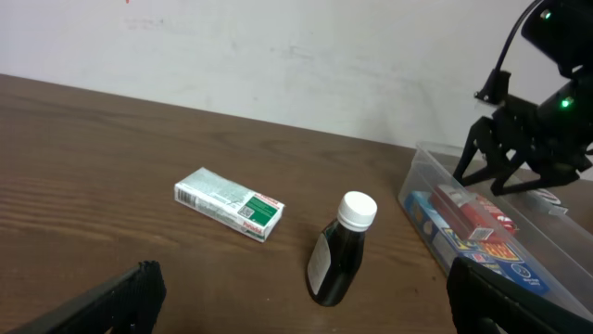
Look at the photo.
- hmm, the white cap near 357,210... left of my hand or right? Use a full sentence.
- Aligning the TCP with the white cap near 357,210 requires a shift to the right.
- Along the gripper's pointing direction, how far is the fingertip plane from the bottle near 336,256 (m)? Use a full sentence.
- Along the gripper's pointing direction, the bottle near 336,256 lies ahead of the fingertips by 0.130 meters.
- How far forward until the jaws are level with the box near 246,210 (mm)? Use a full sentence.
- Projected onto the approach axis, the distance from the fingertips to the box near 246,210 comes to 209 millimeters.
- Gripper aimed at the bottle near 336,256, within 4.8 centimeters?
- No.
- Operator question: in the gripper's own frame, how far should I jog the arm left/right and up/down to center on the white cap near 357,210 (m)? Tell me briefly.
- Move 0.048 meters right and 0.066 meters down.
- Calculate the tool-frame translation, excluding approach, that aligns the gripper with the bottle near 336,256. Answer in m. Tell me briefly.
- Shift 0.034 meters right and 0.112 meters down.
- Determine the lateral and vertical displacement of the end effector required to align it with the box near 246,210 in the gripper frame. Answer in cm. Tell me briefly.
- Move the gripper 5.8 centimeters left and 11.8 centimeters down.
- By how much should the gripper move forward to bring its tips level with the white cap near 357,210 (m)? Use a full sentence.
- In the gripper's forward direction, the gap from the tips to the white cap near 357,210 measures 0.133 meters.
